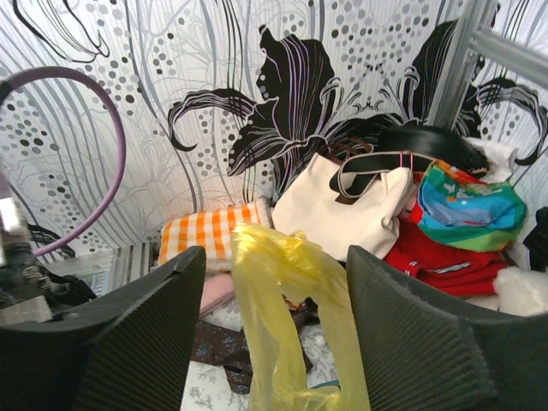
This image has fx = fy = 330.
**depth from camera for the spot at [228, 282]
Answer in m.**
Its depth is about 0.72 m.

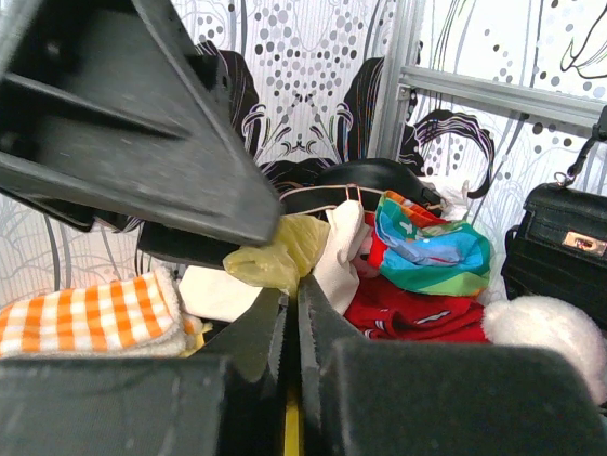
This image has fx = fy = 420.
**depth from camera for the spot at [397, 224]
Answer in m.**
Its depth is about 0.66 m.

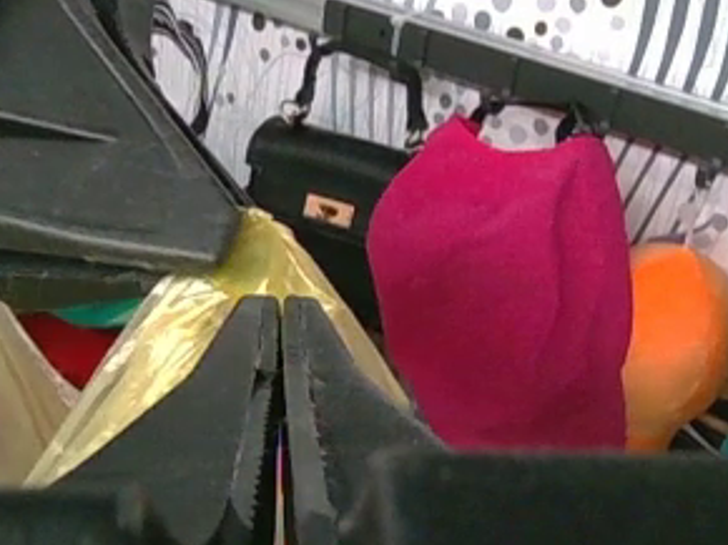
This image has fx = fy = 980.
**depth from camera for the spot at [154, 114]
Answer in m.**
Its depth is about 0.18 m.

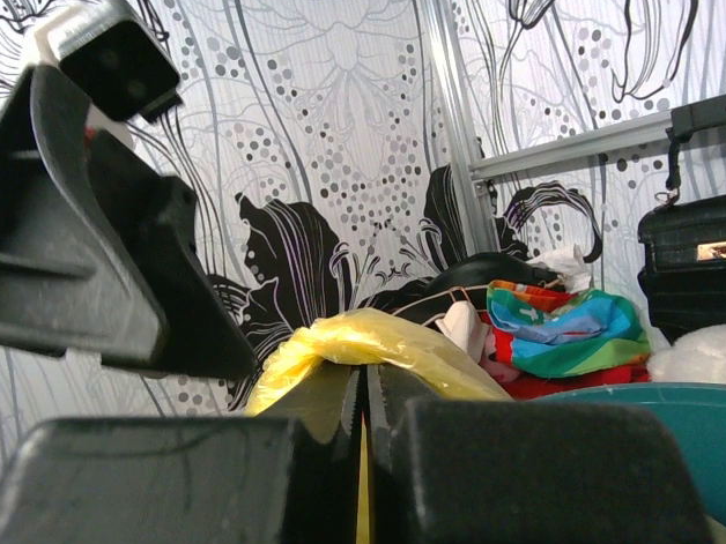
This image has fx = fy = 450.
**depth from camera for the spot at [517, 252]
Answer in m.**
Its depth is about 0.79 m.

